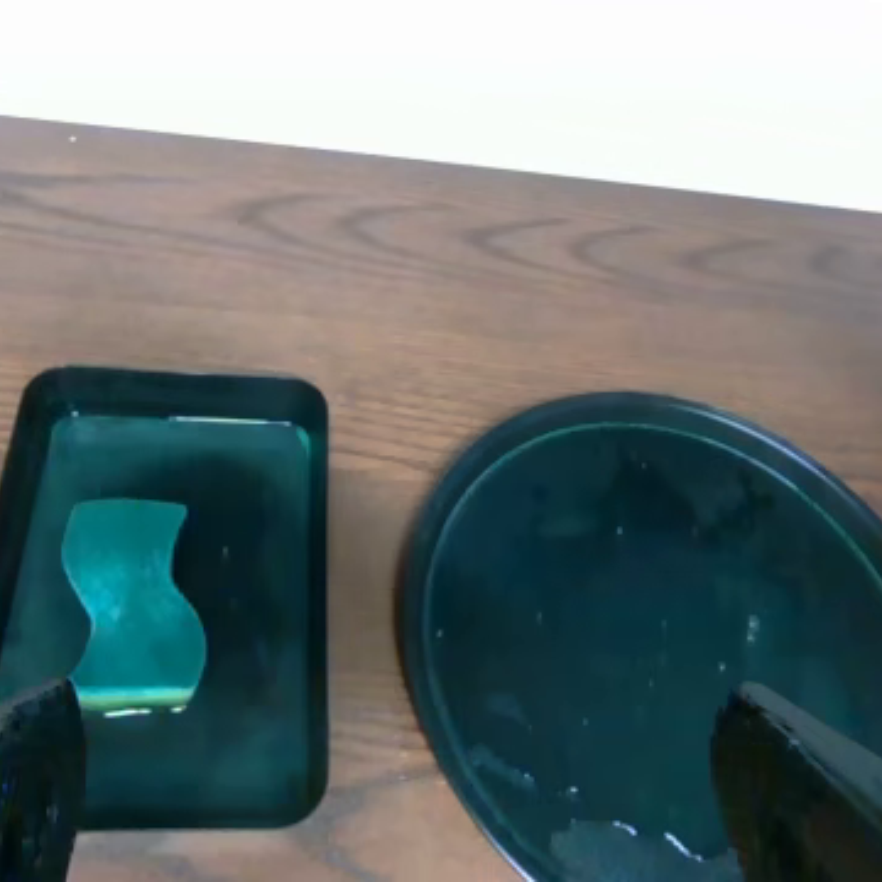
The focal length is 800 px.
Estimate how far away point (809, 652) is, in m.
0.506
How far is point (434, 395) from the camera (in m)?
0.584
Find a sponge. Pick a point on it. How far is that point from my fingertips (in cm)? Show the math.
Where the fingertips would meet: at (392, 723), depth ≈ 9.5 cm
Sponge: at (131, 603), depth ≈ 44.3 cm
Forward = object depth − fingertip depth = 44.3 − 9.5 = 34.8 cm
Right of the fingertips ≈ -14.9 cm
Down from the fingertips ≈ 5.7 cm
Distance = √(forward² + right² + down²) = √(34.8² + (-14.9)² + 5.7²) = 38.3 cm
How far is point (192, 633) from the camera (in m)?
0.443
